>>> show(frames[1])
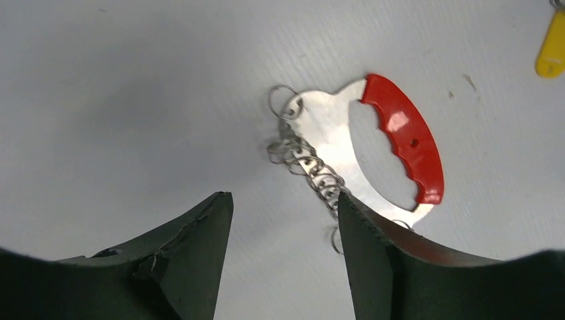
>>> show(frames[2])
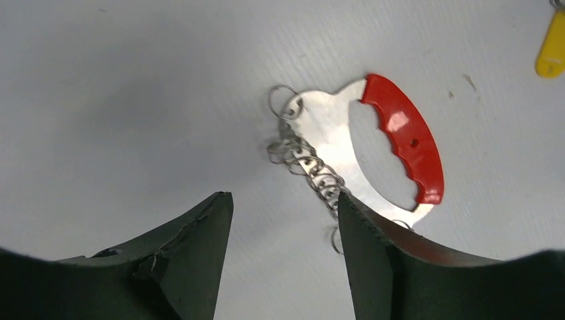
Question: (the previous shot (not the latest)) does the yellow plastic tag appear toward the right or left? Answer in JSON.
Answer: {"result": "right"}

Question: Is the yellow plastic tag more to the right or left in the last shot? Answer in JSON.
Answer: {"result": "right"}

